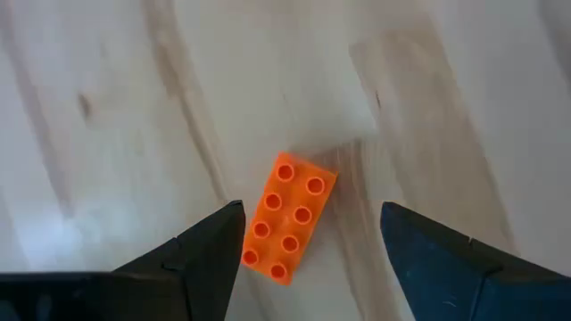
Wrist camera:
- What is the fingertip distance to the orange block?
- 4cm
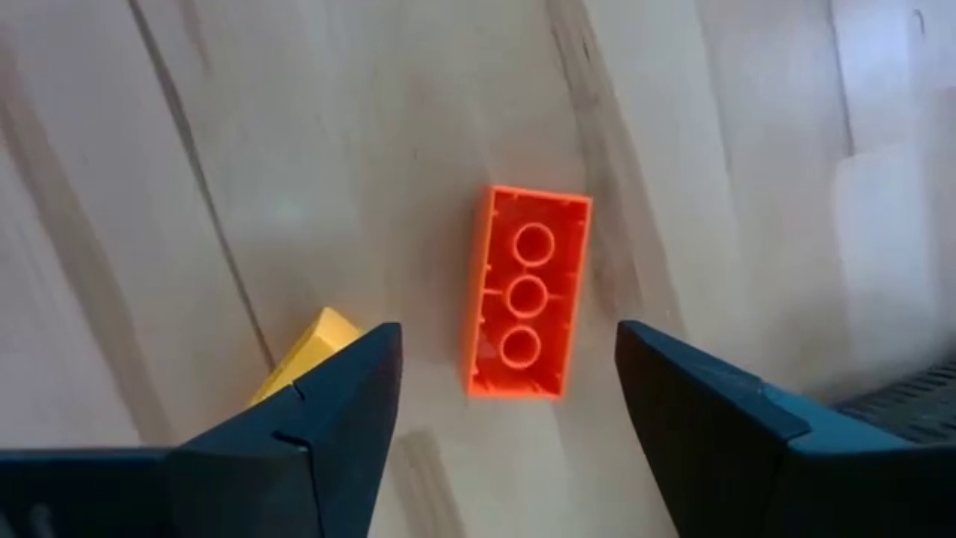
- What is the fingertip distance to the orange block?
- 4cm
